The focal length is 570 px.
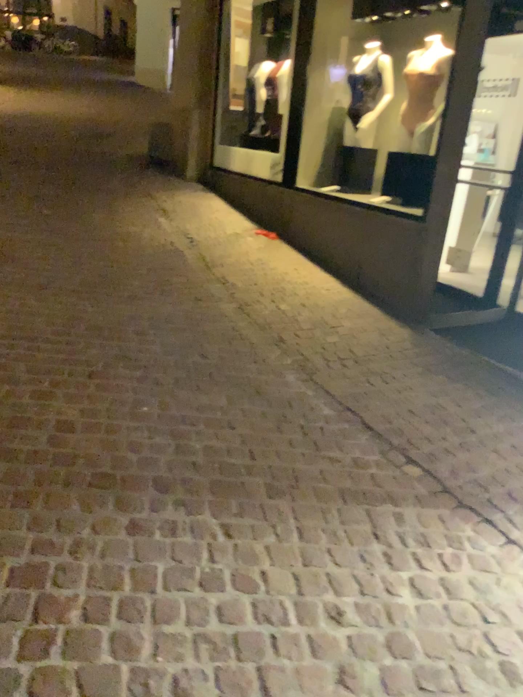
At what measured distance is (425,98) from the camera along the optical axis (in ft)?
14.4

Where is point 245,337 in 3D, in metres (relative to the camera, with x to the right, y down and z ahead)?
(-0.09, -0.02, 3.45)

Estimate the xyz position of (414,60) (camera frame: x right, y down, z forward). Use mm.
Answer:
(1170, -2142, 4359)

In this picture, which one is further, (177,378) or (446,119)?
(446,119)

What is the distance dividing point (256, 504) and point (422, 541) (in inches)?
24.5

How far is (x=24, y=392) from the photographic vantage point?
243cm

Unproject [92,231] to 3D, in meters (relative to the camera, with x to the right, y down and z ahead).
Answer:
(-1.38, -0.90, 4.71)

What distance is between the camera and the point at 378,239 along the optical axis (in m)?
4.41

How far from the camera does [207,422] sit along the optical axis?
8.29 ft

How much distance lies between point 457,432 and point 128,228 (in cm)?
333

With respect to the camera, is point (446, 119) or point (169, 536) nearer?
point (169, 536)

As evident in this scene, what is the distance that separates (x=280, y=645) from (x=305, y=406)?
1.40 meters

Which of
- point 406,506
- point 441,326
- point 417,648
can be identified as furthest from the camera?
point 441,326

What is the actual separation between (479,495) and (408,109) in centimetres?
330

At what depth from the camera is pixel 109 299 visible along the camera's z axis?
3557 millimetres

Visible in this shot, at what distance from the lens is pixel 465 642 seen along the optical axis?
1.70m

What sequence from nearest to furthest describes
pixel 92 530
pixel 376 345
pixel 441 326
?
pixel 92 530, pixel 376 345, pixel 441 326

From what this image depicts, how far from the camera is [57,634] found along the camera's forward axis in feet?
4.74

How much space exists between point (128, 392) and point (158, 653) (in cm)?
133

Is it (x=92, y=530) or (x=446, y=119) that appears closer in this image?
(x=92, y=530)

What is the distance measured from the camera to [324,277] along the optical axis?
15.4ft

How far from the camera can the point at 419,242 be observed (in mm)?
4023

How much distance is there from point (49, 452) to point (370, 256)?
3108 mm
